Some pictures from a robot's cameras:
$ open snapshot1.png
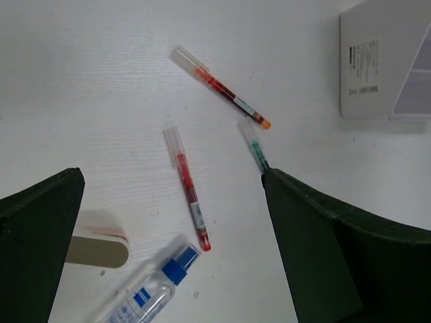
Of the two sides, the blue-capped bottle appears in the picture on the left.
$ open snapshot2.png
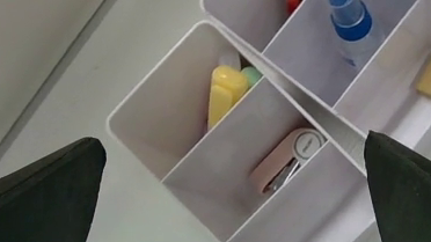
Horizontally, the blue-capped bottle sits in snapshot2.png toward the right.
